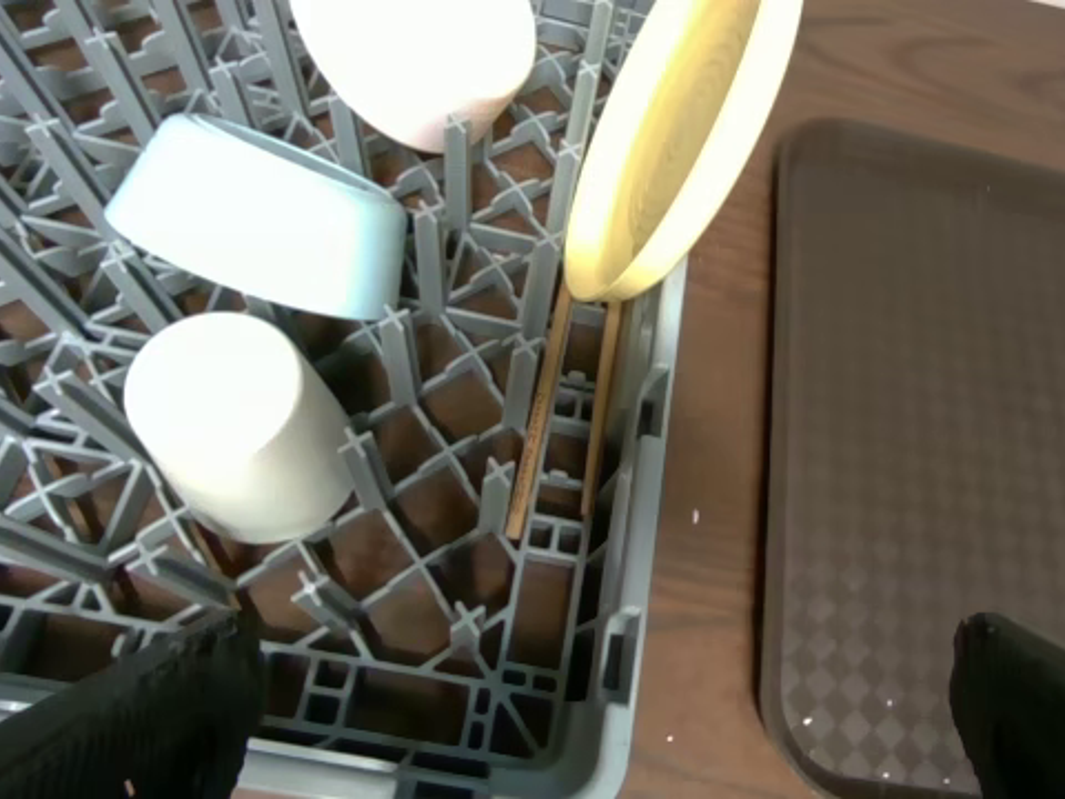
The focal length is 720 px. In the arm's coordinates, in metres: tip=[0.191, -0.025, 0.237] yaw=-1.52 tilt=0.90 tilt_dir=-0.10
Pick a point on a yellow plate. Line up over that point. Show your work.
Yellow plate: at (706, 67)
Where the gripper would land: (497, 707)
Error right in the image ≈ 0.074 m
Error up in the image ≈ 0.274 m
Image right, in the arm's axes = (cos(yaw), sin(yaw)) = (cos(-1.52), sin(-1.52)) = (0.051, -0.999)
Image up, in the arm's axes = (-sin(yaw), cos(yaw)) = (0.999, 0.051)
Move = error right × image right + error up × image up = 0.074 × (0.051, -0.999) + 0.274 × (0.999, 0.051) = (0.278, -0.060) m
New position = tip + move = (0.191, -0.025) + (0.278, -0.060) = (0.469, -0.085) m
Distance to move = √(0.278² + (-0.060)²) = 0.284 m
Lined up to begin with (within 0.02 m)? 0.284 ≥ 0.02, so no
